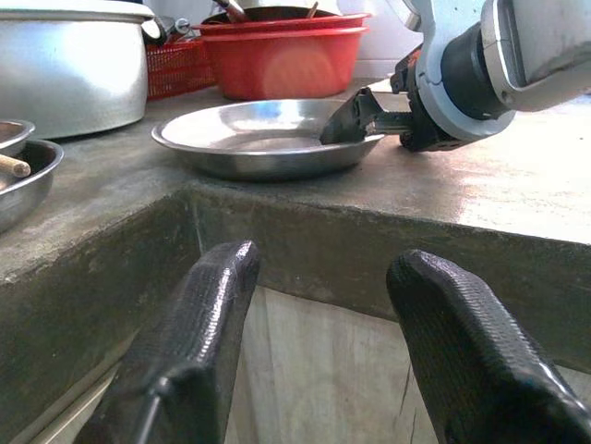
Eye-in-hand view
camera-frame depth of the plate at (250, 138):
35.9 cm.
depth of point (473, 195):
22.1 cm.
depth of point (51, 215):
22.7 cm.
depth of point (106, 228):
21.0 cm.
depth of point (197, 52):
66.3 cm.
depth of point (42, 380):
19.0 cm.
